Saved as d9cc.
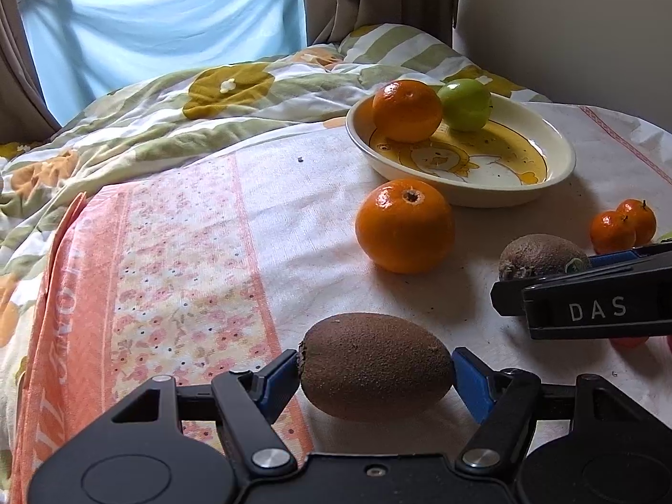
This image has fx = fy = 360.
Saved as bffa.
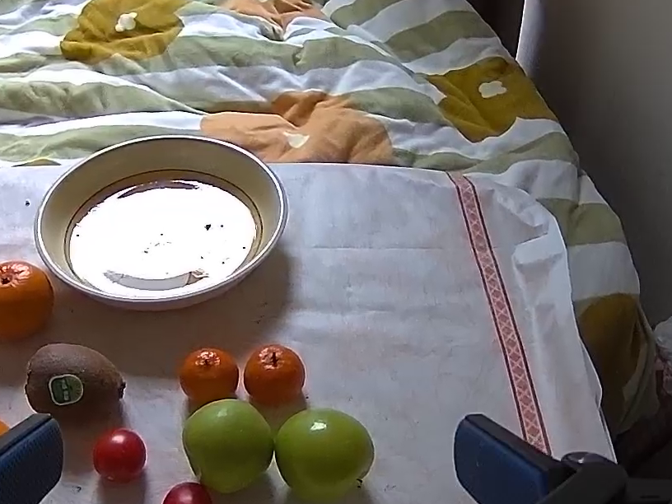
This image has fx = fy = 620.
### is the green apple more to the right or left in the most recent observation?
left

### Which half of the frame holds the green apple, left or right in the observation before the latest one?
right

